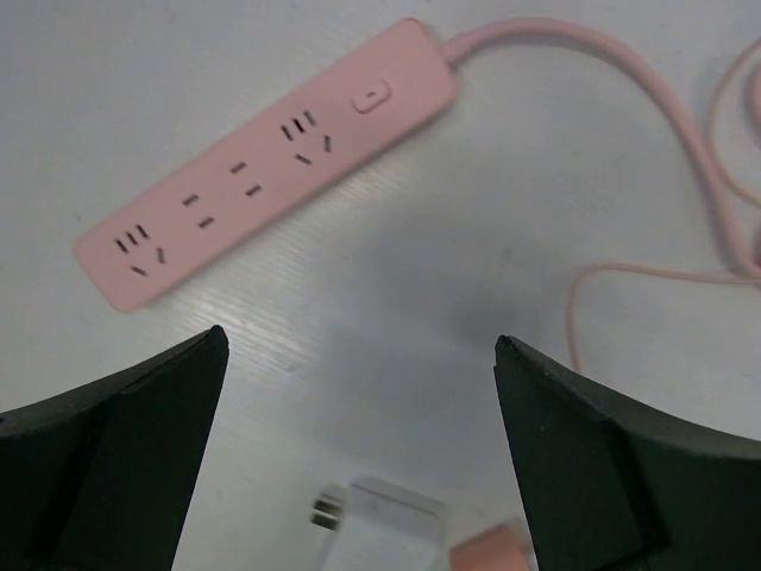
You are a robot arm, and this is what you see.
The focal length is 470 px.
Length of the pink power strip located at (384, 89) (longest side)?
[A] 0.204 meters
[B] 0.422 meters
[C] 0.098 meters
Answer: A
For a two-finger grasp, how wide is the pink power strip located at (384, 89)?
[A] 0.045 meters
[B] 0.077 meters
Answer: A
Which object lies further away from the lens, the pink power strip located at (384, 89) or the plug located at (387, 526)?
[A] the pink power strip
[B] the plug
Answer: B
What's the length of the vector from the plug located at (387, 526) to the pink power strip located at (384, 89)?
[A] 0.227 meters
[B] 0.438 meters
[C] 0.845 meters
[D] 1.629 meters
Answer: A
